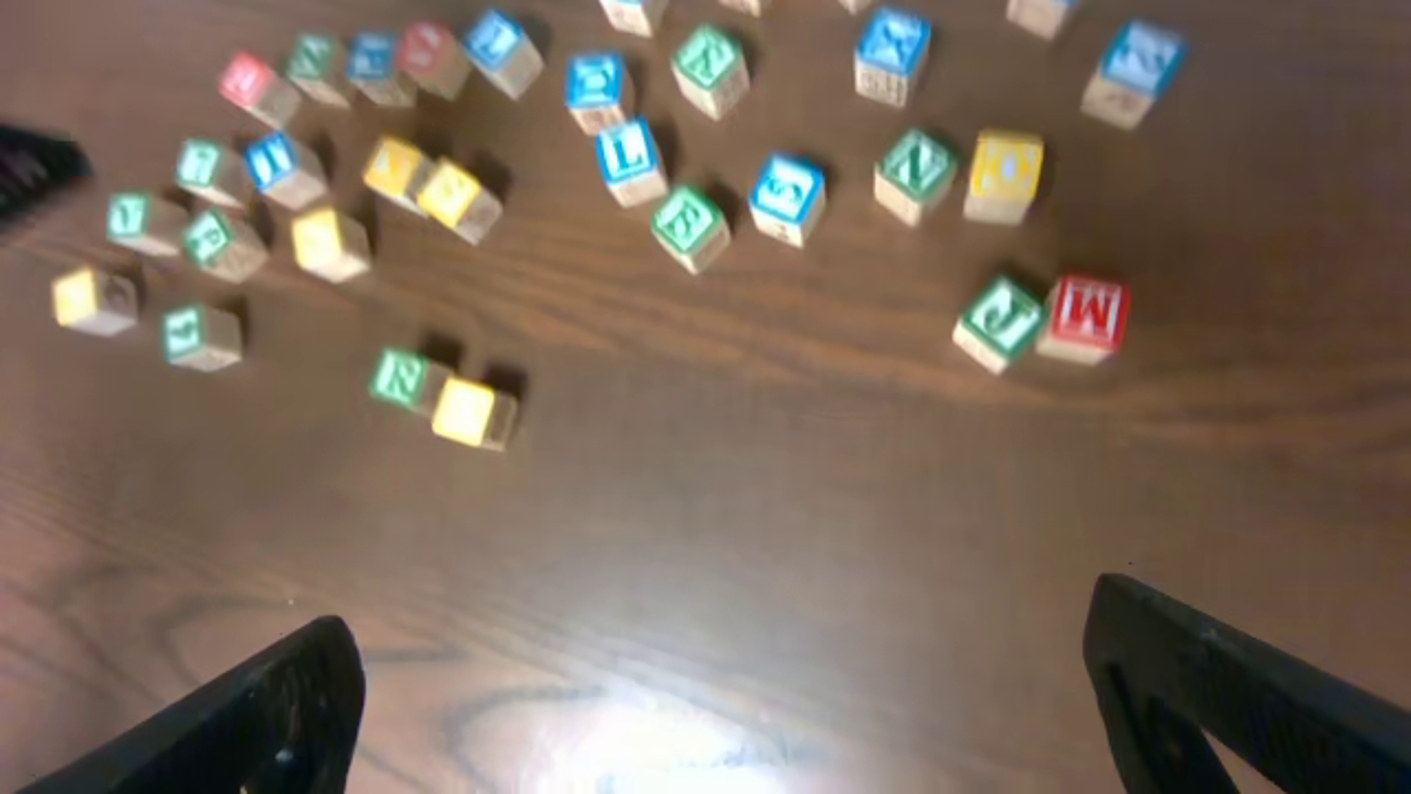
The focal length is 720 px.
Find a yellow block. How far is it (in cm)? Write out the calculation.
Location: (1006, 168)
Edge pixels: (1003, 199), (1010, 134)
Size in pixels = sqrt((1010 - 1003)**2 + (199 - 134)**2) = 65 px
Physical size ~ 3.3 cm
Distance = focal length * physical size / size in pixels = 720 * 3.3 / 65 = 36.6 cm
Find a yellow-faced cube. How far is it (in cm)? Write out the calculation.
Location: (331, 239)
Edge pixels: (325, 208), (337, 280)
Size in pixels = sqrt((337 - 325)**2 + (280 - 208)**2) = 73 px
Physical size ~ 4.4 cm
Distance = focal length * physical size / size in pixels = 720 * 4.4 / 73 = 43.4 cm
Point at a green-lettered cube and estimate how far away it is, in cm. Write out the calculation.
Location: (1002, 320)
Edge pixels: (971, 355), (1030, 295)
Size in pixels = sqrt((1030 - 971)**2 + (355 - 295)**2) = 84 px
Physical size ~ 3.8 cm
Distance = focal length * physical size / size in pixels = 720 * 3.8 / 84 = 32.6 cm
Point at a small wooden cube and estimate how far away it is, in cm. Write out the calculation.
Location: (95, 296)
Edge pixels: (95, 270), (95, 334)
Size in pixels = 334 - 270 = 64 px
Physical size ~ 4.3 cm
Distance = focal length * physical size / size in pixels = 720 * 4.3 / 64 = 48.4 cm
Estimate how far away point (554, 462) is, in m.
0.403
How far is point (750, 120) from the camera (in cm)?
41.2
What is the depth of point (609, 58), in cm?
40.5
